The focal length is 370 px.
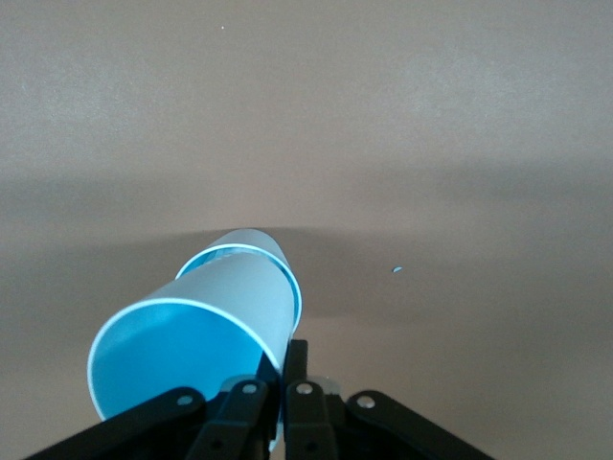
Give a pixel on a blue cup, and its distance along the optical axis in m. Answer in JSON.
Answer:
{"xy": [207, 331], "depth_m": 0.207}

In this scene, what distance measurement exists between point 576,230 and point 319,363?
24.3 cm

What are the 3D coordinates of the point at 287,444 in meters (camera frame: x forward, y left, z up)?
(0.087, 0.005, -0.050)

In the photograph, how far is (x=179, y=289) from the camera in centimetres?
13.6

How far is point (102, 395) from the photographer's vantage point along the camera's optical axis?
0.462ft

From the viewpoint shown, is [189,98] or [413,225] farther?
[413,225]

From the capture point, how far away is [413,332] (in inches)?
12.59

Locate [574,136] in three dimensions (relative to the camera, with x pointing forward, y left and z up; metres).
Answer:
(0.287, -0.207, 0.076)

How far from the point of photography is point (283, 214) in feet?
0.94

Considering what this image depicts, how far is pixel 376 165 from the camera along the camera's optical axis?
11.12 inches

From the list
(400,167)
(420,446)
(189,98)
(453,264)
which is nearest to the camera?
(420,446)

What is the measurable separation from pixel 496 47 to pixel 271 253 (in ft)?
0.72

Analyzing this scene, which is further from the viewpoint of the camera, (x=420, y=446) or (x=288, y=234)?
(x=288, y=234)

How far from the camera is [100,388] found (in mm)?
141

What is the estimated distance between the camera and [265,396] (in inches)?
4.52

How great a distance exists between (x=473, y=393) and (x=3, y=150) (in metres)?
0.43

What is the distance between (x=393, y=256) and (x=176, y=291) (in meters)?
0.20

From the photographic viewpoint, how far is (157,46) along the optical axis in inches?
9.96
